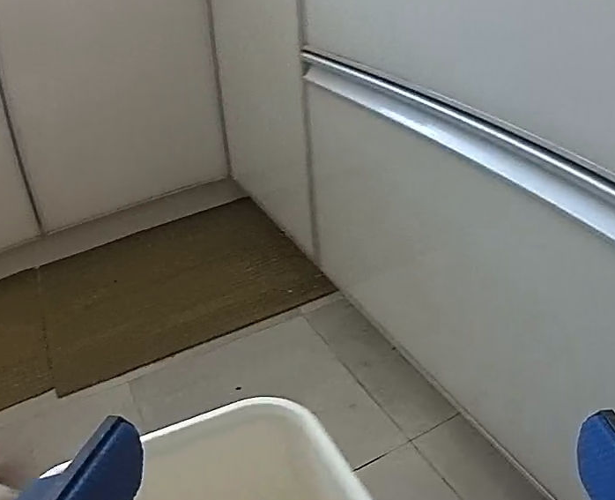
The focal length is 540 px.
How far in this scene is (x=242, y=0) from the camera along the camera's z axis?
2.588ft

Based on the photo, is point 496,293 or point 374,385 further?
point 374,385

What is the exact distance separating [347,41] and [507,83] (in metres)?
0.235

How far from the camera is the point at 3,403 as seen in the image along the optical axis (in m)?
0.747

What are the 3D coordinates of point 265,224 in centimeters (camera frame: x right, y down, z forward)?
(-8.6, -5.3, 111.6)

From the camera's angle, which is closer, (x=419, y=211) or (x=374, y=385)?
(x=419, y=211)

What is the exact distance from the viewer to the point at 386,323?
0.684 m

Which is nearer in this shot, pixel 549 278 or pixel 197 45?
pixel 549 278

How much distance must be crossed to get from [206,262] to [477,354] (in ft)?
2.060

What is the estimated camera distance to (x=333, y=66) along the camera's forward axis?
1.952 feet

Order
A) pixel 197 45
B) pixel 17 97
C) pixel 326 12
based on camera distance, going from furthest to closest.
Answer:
pixel 197 45 > pixel 17 97 > pixel 326 12

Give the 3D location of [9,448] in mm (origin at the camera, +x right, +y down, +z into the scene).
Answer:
(-444, 281, 673)

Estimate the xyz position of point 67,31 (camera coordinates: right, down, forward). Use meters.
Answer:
(-0.430, -0.385, 0.840)

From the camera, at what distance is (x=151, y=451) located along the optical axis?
14.22 inches

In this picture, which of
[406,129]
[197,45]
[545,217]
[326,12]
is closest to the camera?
[545,217]

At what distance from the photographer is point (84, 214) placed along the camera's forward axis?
3.358 ft

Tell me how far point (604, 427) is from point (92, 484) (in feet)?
0.310

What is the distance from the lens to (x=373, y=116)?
1.832 ft

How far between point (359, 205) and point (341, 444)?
0.300 m

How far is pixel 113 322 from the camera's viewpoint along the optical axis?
89.4 centimetres

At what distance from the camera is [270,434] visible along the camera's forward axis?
384mm

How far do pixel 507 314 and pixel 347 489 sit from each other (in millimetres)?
223

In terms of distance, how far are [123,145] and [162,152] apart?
0.272 ft
